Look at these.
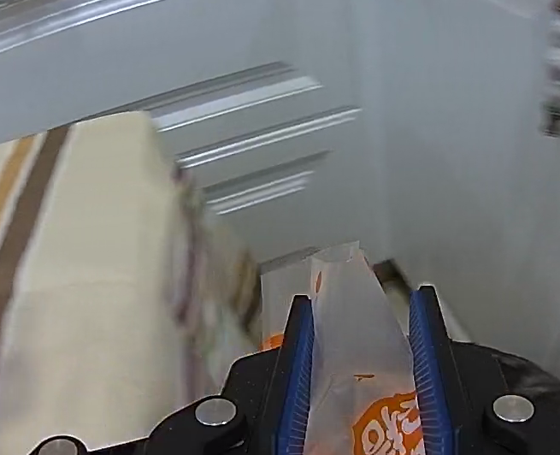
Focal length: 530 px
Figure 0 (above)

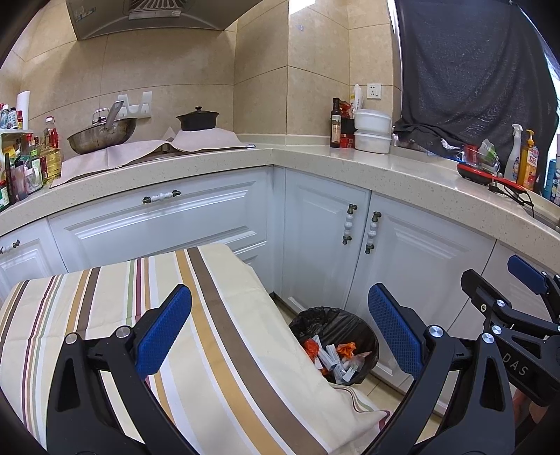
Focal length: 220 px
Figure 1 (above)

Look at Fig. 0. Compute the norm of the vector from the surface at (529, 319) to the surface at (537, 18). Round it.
Roughly 32 centimeters.

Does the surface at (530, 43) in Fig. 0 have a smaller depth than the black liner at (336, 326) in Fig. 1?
Yes.

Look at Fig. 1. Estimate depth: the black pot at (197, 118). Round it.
Roughly 77 centimeters.

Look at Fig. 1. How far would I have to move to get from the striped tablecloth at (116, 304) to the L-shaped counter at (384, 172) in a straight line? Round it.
Roughly 65 centimeters.

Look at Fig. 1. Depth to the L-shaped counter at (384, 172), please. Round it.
Roughly 44 centimeters.

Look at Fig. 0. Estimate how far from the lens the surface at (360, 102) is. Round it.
Roughly 71 centimeters.

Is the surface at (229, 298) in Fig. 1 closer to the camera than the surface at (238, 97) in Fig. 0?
Yes.

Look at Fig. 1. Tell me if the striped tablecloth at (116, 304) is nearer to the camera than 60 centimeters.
Yes.

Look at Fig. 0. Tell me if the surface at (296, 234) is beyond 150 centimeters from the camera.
No.

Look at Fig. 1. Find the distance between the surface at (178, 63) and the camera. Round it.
Roughly 83 centimeters.

